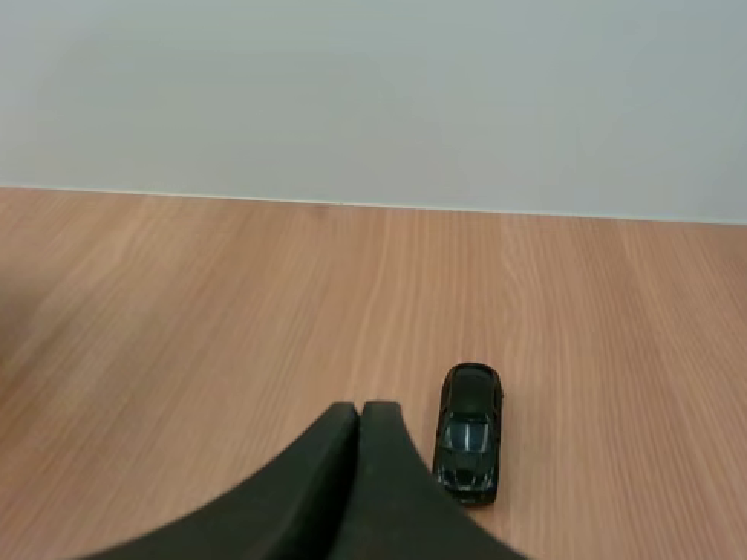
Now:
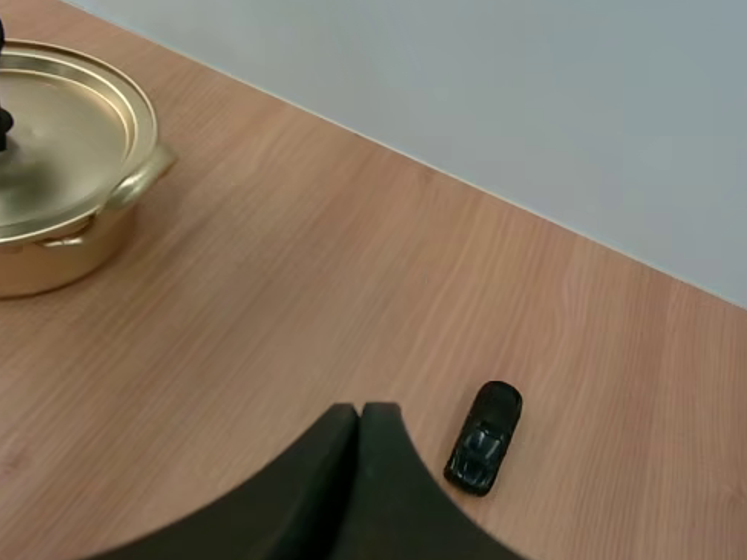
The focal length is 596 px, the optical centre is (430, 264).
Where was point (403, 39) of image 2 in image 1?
[237, 69]
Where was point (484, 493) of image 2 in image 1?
[491, 497]
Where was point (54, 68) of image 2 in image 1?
out of view
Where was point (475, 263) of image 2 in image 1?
[397, 270]
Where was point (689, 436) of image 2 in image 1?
[708, 354]
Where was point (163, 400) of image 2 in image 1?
[26, 539]
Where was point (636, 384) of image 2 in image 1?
[624, 325]
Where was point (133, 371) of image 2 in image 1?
out of view
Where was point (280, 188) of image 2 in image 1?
[153, 269]
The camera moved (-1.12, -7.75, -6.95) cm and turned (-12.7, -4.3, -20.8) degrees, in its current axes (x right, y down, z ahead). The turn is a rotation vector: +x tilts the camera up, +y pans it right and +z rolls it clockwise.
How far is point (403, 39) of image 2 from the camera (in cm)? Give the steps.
Same point in image 1: (237, 69)
Lens distortion: small
Without the rotation = (237, 69) rotated by (12.7, 4.3, 20.8) degrees = (379, -140)
Parallax in y = -140 - 39 = -179 px
Pixels from centre = -140 - 264 = -404 px
Depth = (focal length · move down - pixels from centre · move ahead) / parallax = (596 · (-7.75) - (-404) · (-6.95)) / (-179) = (-4619 - 2807.8) / (-179) = -7426.8 / (-179) = 41.5 cm
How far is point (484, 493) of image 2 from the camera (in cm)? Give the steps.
Same point in image 1: (491, 497)
Lens distortion: small
Without the rotation = (491, 497) rotated by (12.7, 4.3, 20.8) degrees = (471, 372)
Parallax in y = 372 - 493 = -121 px
Pixels from centre = 372 - 264 = 108 px
Depth = (focal length · move down - pixels from centre · move ahead) / parallax = (596 · (-7.75) - 108 · (-6.95)) / (-121) = (-4619 - (-750.6)) / (-121) = -3868.4 / (-121) = 32.0 cm
